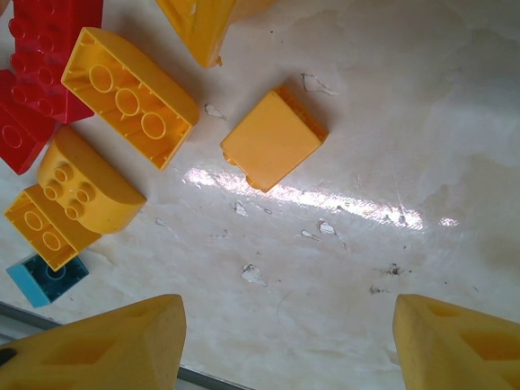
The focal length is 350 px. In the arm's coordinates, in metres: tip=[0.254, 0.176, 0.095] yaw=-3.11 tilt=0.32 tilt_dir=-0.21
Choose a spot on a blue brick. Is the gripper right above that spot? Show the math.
Blue brick: at (48, 277)
Where the gripper would land: (343, 187)
Gap right in the picture ≈ -0.184 m
Gap up in the picture ≈ -0.076 m
Picture right, in the arm's axes = (cos(yaw), sin(yaw)) = (cos(-3.11), sin(-3.11)) = (-1.000, -0.032)
Picture up, in the arm's axes = (-sin(yaw), cos(yaw)) = (0.032, -1.000)
Move = gap right × picture right + gap up × picture up = -0.184 × (-1.000, -0.032) + (-0.076) × (0.032, -1.000) = (0.182, 0.082) m
Goal = tip + move = (0.254, 0.176) + (0.182, 0.082) = (0.436, 0.258) m
Distance to move = √(0.182² + 0.082²) = 0.200 m
Lined up (within 0.02 m)? 0.200 ≥ 0.02, so no
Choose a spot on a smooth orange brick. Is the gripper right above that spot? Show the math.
Smooth orange brick: at (271, 138)
Where the gripper would land: (343, 187)
Gap right in the picture ≈ -0.030 m
Gap up in the picture ≈ 0.026 m
Picture right, in the arm's axes = (cos(yaw), sin(yaw)) = (cos(-3.11), sin(-3.11)) = (-1.000, -0.032)
Picture up, in the arm's axes = (-sin(yaw), cos(yaw)) = (0.032, -1.000)
Move = gap right × picture right + gap up × picture up = -0.030 × (-1.000, -0.032) + 0.026 × (0.032, -1.000) = (0.031, -0.025) m
Goal = tip + move = (0.254, 0.176) + (0.031, -0.025) = (0.285, 0.151) m
Distance to move = √(0.031² + (-0.025)²) = 0.040 m
Lined up (within 0.02 m)? 0.040 ≥ 0.02, so no
